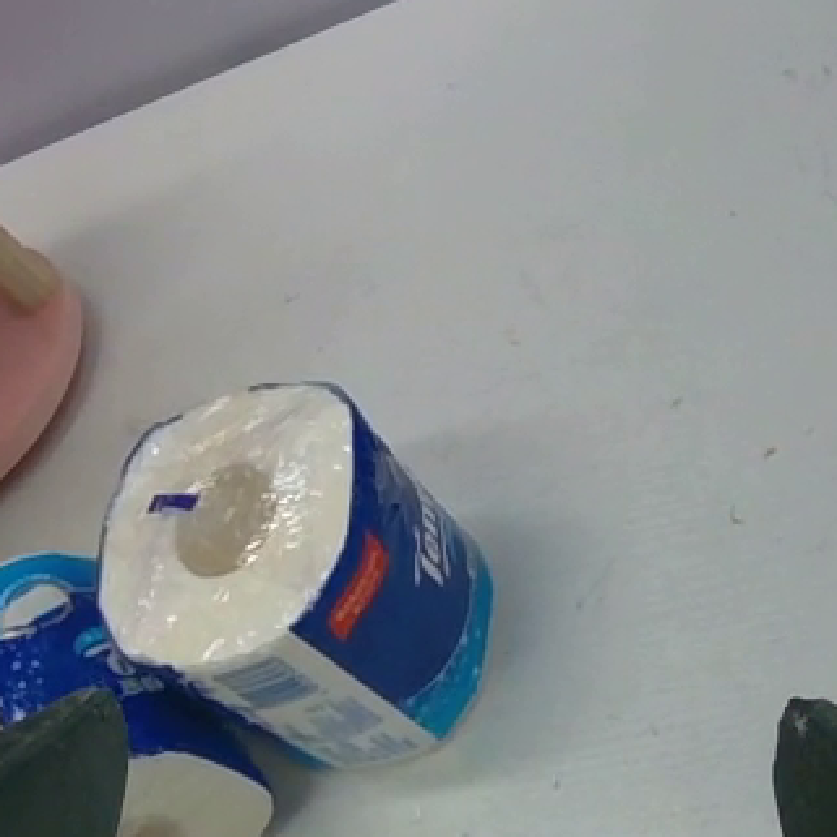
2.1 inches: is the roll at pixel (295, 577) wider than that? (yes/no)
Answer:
yes
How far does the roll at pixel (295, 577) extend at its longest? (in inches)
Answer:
about 5.7 inches
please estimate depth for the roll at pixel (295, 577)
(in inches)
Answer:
about 13.5 inches
